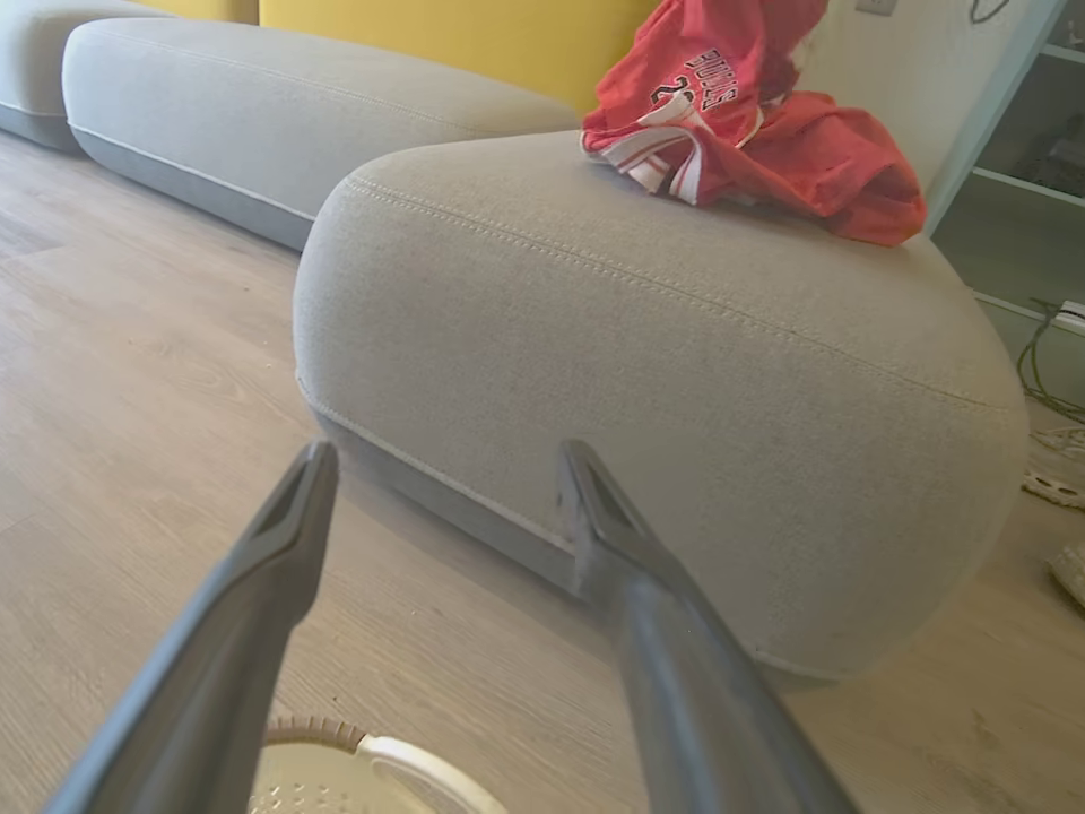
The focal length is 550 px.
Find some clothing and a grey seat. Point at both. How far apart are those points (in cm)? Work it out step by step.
Clothing: at (761, 136), depth ≈ 41.2 cm
Grey seat: at (649, 374), depth ≈ 36.7 cm
Offset in the image plane ≈ 20.9 cm
Depth offset = 41.2 - 36.7 = 4.5 cm
Straight-line distance = √(offset in the image plane² + depth offset²) = √(20.9² + 4.5²) = 21.4 cm
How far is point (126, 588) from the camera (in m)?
0.488
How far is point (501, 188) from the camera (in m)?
0.431
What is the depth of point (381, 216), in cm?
44.7
